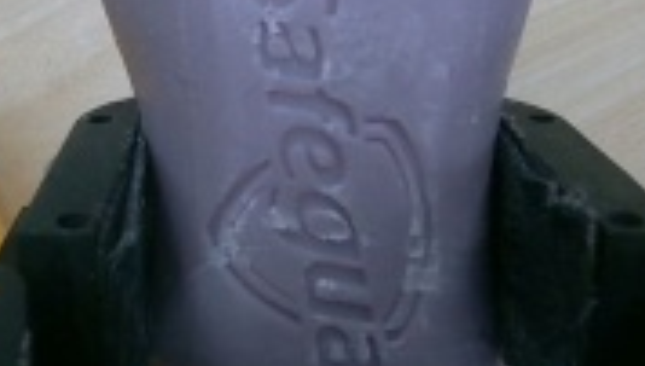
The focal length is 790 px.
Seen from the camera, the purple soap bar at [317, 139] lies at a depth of 8.0 cm.
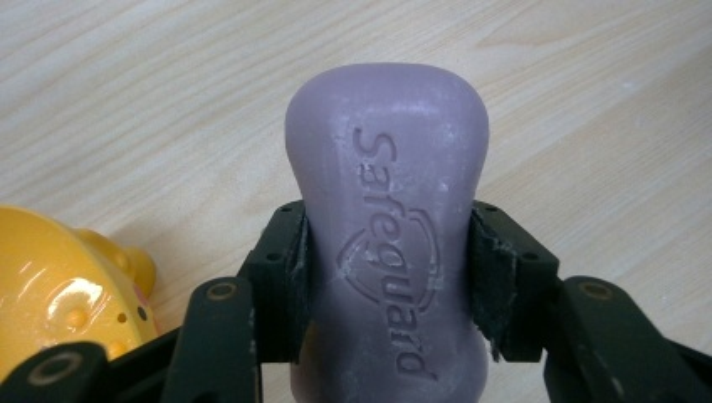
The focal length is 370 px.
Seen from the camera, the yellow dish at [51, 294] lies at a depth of 14.8 cm.
